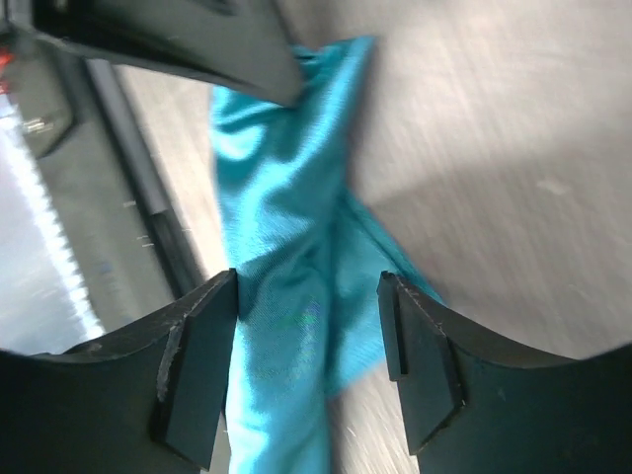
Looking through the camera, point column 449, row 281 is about 14 cm away.
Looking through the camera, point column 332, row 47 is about 14 cm away.
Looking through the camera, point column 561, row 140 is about 11 cm away.
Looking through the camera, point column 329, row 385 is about 18 cm away.
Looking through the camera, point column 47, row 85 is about 26 cm away.
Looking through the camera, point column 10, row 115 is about 30 cm away.
